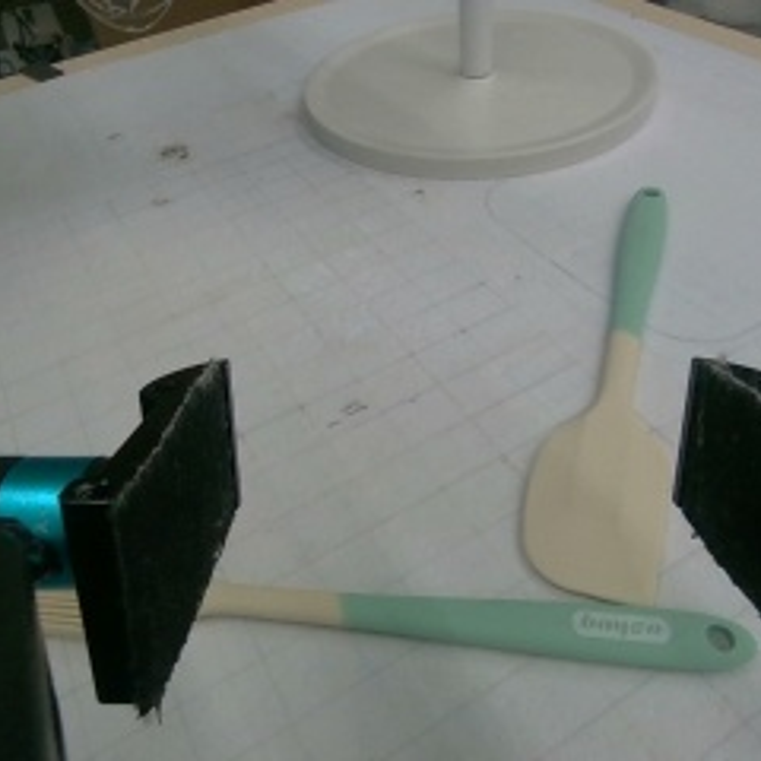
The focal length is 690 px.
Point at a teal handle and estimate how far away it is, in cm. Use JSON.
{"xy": [651, 638], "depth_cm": 17.2}
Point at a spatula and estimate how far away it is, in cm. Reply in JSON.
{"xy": [597, 483], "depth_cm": 21.2}
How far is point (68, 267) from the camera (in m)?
0.326
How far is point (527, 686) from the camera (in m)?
0.173
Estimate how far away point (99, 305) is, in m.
0.302
